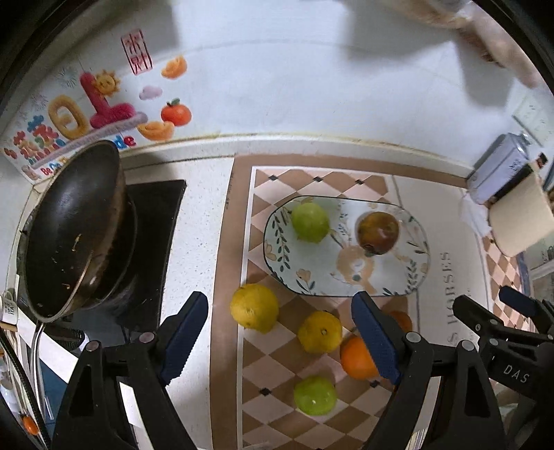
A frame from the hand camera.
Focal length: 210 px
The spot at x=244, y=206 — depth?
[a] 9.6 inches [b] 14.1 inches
b

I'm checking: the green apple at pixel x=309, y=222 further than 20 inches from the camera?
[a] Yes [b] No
b

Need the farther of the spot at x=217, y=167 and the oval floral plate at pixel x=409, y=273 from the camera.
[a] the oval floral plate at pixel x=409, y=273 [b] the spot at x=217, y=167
b

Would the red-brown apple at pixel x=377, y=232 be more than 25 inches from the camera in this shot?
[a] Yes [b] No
b

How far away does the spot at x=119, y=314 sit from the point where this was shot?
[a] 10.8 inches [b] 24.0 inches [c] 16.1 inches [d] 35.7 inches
a

